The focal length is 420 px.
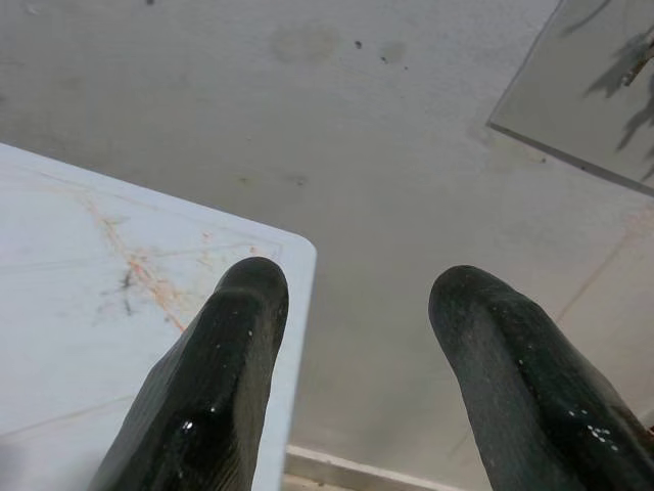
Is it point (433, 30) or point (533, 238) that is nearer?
point (433, 30)

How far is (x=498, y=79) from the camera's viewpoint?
459 mm

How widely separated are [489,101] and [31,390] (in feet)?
1.591

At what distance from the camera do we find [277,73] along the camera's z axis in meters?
0.474

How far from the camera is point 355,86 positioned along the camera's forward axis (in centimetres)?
47.5

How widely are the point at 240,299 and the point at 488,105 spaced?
47.6 cm

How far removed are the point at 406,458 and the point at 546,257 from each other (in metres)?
0.537

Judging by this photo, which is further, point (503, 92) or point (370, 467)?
point (370, 467)

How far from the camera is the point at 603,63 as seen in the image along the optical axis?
43.9cm

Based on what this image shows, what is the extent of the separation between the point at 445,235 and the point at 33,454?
1.612 ft

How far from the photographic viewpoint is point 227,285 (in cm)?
8.3

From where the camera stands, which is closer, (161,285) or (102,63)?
(161,285)

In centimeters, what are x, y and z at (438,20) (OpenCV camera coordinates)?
(11.5, -23.6, 43.5)

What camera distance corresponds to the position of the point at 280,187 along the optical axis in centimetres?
54.7

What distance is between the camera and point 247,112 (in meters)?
0.499

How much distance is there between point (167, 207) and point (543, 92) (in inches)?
16.31

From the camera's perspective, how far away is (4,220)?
28.8 centimetres

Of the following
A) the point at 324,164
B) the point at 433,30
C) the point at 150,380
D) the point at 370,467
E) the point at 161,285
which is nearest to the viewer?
the point at 150,380

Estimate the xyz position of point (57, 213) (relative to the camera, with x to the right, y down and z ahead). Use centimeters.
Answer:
(-20.2, -2.4, 30.7)

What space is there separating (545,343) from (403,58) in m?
0.452

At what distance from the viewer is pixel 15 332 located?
8.82 inches

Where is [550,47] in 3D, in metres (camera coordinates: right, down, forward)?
(0.233, -0.209, 0.436)

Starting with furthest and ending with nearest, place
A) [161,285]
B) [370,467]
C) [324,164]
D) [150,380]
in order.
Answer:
[370,467], [324,164], [161,285], [150,380]
